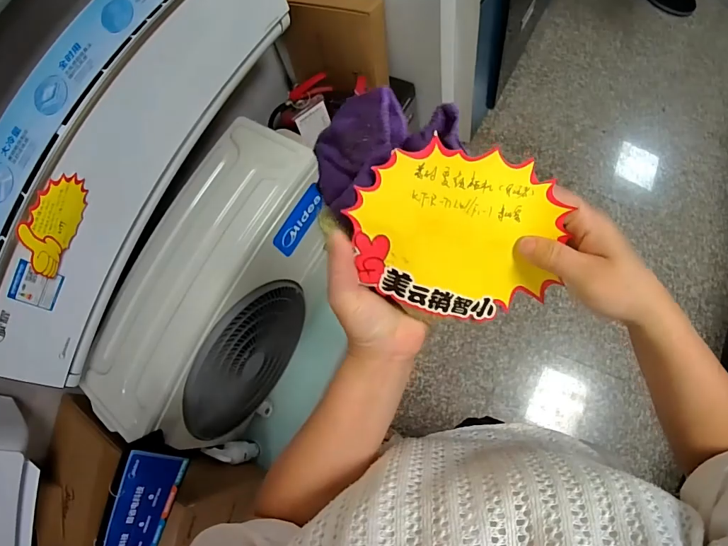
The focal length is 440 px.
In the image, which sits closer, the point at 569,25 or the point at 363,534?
the point at 363,534

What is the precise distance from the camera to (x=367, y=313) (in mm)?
313

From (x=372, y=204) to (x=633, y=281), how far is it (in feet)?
0.570

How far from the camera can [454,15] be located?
2.990 ft

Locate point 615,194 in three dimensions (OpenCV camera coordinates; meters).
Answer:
(0.876, -0.286, 1.335)

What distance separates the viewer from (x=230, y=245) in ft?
2.868

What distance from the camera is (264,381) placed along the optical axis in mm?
1171

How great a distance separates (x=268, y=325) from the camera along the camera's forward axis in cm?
103.9

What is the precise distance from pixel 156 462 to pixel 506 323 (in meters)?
1.050

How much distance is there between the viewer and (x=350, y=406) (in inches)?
12.74

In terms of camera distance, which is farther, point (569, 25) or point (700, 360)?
point (569, 25)

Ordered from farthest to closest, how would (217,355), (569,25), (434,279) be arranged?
(569,25)
(217,355)
(434,279)

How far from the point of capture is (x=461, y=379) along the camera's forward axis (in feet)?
4.218

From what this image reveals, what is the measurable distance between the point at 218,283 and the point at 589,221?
29.92 inches

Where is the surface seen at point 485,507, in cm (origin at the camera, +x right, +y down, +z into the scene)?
(6.5, 13.8, 22.1)

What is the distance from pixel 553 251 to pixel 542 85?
1.572 m

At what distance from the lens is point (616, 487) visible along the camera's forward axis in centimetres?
21.2

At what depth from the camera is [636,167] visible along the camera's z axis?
52.55 inches

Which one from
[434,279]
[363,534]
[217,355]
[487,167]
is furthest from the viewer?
[217,355]

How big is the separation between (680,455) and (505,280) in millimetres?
225

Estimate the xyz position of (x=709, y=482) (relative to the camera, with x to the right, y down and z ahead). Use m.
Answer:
(0.226, 0.148, 0.201)

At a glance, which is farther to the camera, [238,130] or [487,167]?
[238,130]

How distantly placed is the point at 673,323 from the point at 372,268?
212mm
